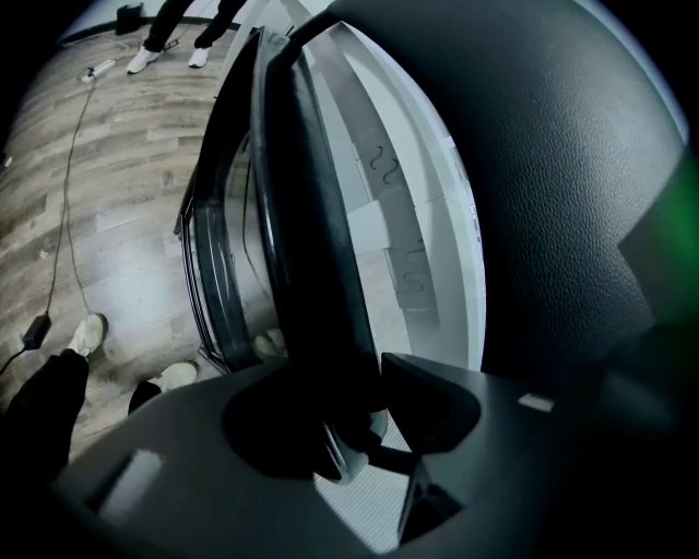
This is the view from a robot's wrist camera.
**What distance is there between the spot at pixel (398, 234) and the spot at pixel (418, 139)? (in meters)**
0.079m

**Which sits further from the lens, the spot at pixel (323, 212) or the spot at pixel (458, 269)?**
The spot at pixel (458, 269)

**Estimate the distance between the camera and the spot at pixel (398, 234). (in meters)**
0.143m

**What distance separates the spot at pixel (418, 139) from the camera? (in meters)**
0.091m

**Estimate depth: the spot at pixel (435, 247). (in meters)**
0.108m

